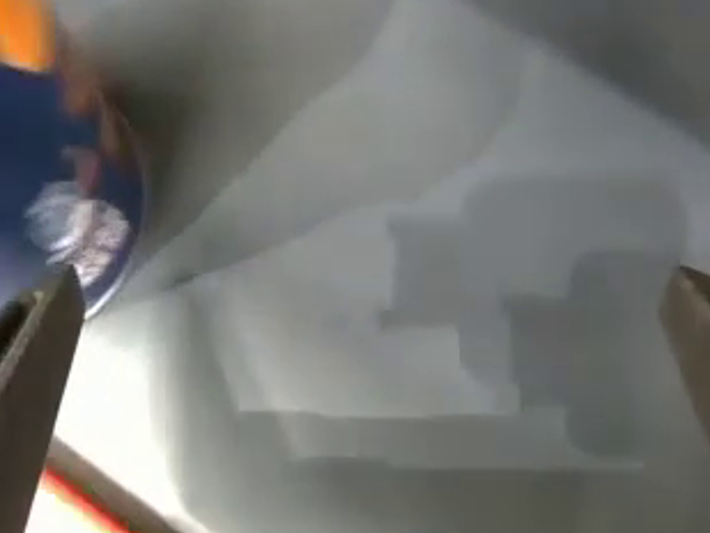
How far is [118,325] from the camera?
0.544ft

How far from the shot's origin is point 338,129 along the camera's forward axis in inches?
7.08

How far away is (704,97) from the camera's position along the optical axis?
18.6 cm

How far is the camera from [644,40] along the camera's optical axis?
0.19m

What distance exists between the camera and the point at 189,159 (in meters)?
0.18

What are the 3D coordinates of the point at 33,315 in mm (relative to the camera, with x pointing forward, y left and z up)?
(107, 47, -7)

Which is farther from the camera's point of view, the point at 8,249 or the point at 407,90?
the point at 407,90

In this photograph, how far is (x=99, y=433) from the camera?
162mm

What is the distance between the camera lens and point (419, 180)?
0.18m

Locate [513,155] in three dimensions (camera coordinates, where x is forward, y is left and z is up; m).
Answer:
(0.179, -0.036, 0.025)

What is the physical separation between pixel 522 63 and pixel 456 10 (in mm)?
21

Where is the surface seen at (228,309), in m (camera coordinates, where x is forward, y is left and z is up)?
(0.166, 0.028, -0.010)

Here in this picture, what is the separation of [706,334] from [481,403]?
0.190ft

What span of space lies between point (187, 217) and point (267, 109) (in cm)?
3.3

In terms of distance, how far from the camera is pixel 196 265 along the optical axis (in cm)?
16.8

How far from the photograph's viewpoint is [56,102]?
0.419 feet

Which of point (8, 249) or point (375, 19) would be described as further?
point (375, 19)

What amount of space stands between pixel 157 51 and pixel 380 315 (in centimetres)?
8.6

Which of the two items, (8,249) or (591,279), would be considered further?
(591,279)

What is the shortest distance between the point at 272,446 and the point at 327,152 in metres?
0.07
